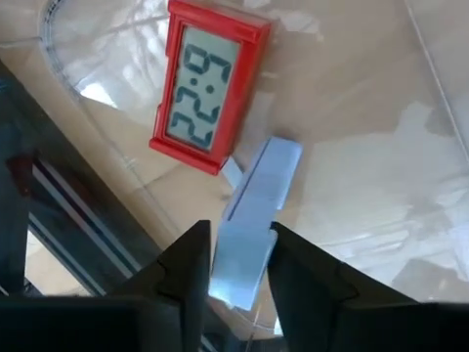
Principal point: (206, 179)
Output the position of the red clock minus the position of the fingertips, along camera axes x forward, y right, z up, in inches. -> (0.1, -0.2, 2.8)
What translation, in inches, carries the fingertip point onto the digit display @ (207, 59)? Express it along the camera axes: x forward, y right, z up. -> (0.4, -0.4, 2.5)
